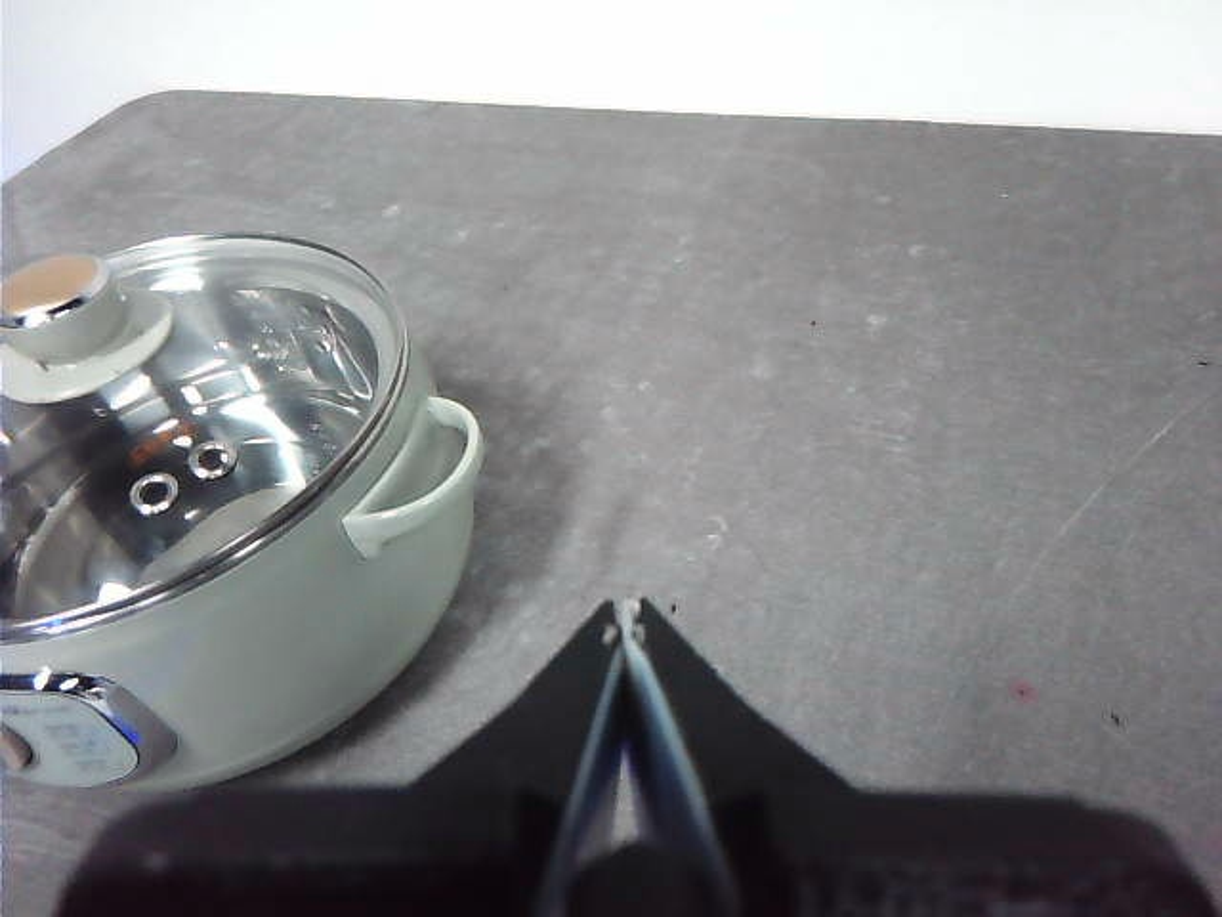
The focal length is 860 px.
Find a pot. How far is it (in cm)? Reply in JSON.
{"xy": [239, 469], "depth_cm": 47.8}
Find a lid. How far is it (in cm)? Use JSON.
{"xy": [197, 383], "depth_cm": 44.7}
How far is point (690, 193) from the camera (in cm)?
69.2
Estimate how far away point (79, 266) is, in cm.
33.1
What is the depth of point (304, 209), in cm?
74.0
